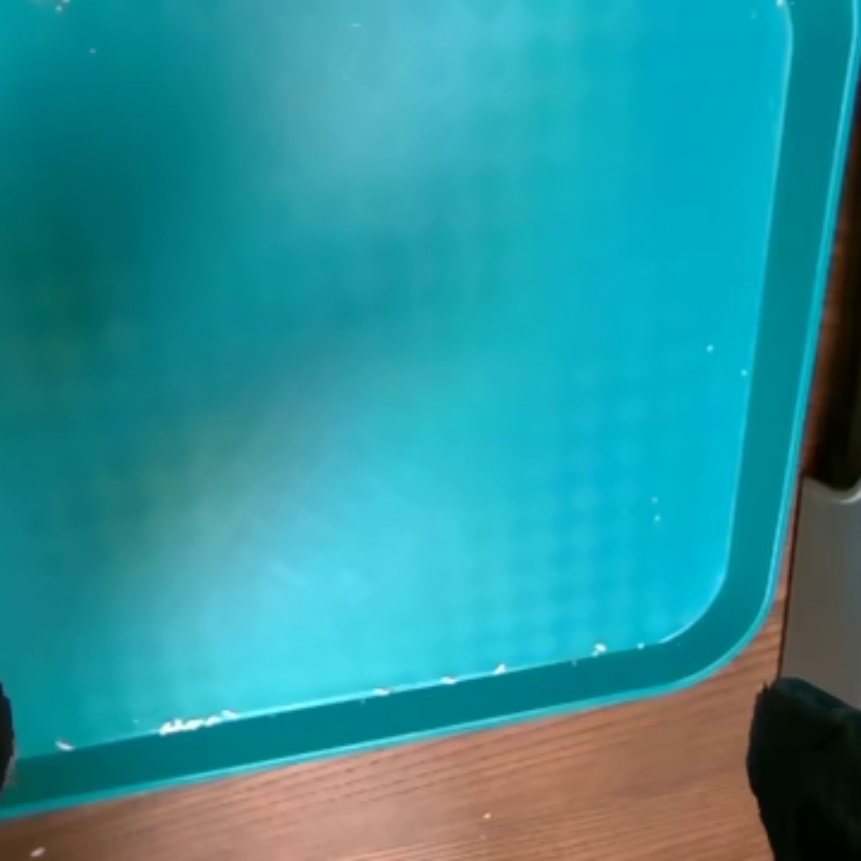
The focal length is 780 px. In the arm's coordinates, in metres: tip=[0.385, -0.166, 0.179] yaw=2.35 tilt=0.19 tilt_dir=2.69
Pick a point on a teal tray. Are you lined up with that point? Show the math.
Teal tray: pixel (285, 336)
Spot straight below the gripper: (284, 328)
Error right in the picture ≈ 0.000 m
Error up in the picture ≈ -0.003 m
Picture right, in the arm's axes = (cos(yaw), sin(yaw)) = (cos(2.35), sin(2.35)) = (-0.703, 0.711)
Picture up, in the arm's axes = (-sin(yaw), cos(yaw)) = (-0.711, -0.703)
Move = error right · picture right + error up · picture up = 0.000 · (-0.703, 0.711) + (-0.003) · (-0.711, -0.703) = (0.002, 0.002) m
Goal = tip + move = (0.385, -0.166) + (0.002, 0.002) = (0.387, -0.164) m
Length of the move = √(0.002² + 0.002²) = 0.003 m
Lined up (within 0.02 m)? 0.003 < 0.02, so yes
